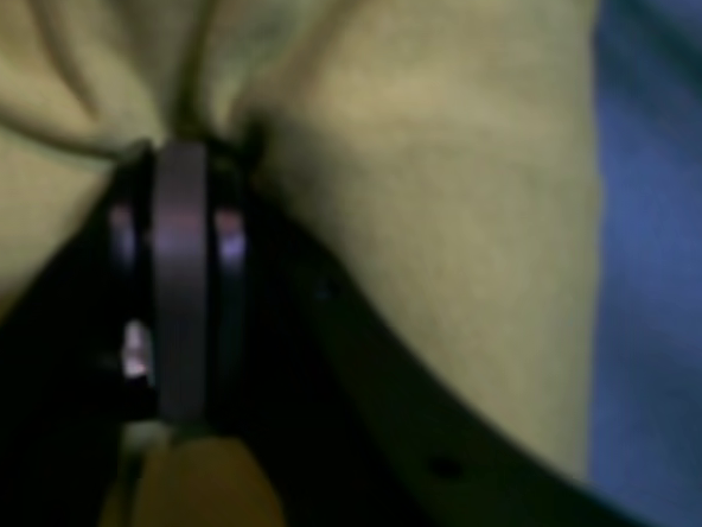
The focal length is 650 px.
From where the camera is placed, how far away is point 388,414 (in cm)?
6.6

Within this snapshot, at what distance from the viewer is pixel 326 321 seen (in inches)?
3.08

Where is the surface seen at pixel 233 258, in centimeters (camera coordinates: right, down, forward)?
(-1.7, -0.1, 9.1)

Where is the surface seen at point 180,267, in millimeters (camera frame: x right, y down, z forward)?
(-24, 1, 89)

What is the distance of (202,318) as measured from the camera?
0.091m

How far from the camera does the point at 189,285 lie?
3.53 inches

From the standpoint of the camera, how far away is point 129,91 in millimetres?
115

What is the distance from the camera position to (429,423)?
6.6cm

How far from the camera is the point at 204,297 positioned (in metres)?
0.091

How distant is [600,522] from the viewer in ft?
0.191

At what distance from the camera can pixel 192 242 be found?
89 mm

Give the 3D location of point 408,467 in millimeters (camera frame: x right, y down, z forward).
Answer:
(4, 18, 60)
